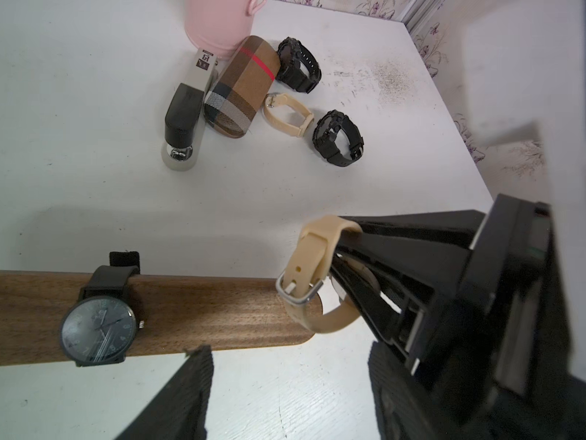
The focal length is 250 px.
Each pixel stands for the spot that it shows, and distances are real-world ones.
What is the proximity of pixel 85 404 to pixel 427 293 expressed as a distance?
274 millimetres

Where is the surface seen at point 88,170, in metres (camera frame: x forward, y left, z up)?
(0.254, 0.212, 0.048)

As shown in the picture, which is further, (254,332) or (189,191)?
(189,191)

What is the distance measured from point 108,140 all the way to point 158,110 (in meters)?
0.07

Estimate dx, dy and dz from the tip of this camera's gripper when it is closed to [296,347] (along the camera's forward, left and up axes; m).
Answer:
(0.184, -0.003, -0.086)

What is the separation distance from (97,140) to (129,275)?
17.8 cm

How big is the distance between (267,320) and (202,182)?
6.91 inches

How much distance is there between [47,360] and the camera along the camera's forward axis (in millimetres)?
150

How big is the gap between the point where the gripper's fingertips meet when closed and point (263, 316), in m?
0.11

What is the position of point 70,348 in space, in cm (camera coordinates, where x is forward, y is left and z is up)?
(14.7, 13.2, -7.2)

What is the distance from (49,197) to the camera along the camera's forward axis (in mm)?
235

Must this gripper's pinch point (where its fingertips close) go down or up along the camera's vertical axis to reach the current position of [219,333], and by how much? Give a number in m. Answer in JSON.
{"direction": "down", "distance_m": 0.030}

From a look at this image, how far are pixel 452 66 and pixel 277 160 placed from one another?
55.5 centimetres

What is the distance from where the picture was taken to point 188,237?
0.891 feet

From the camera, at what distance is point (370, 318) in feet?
0.42

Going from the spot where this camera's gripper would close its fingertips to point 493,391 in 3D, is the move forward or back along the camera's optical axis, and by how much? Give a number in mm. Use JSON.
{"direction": "back", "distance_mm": 32}

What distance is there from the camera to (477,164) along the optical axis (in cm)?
59.5

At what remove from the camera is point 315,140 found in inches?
14.04

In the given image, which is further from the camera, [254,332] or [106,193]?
[106,193]

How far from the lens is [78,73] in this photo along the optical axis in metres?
0.28

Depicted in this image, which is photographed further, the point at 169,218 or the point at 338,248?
the point at 169,218

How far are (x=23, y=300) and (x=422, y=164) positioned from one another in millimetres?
531

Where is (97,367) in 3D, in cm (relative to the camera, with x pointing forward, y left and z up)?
(21.4, 16.8, -11.9)

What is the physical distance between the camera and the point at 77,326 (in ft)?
0.49

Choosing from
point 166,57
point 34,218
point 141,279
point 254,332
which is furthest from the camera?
point 166,57

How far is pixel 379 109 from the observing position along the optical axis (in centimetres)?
46.4

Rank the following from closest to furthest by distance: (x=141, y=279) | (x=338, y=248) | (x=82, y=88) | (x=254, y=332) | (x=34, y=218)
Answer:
(x=338, y=248) < (x=141, y=279) < (x=254, y=332) < (x=34, y=218) < (x=82, y=88)
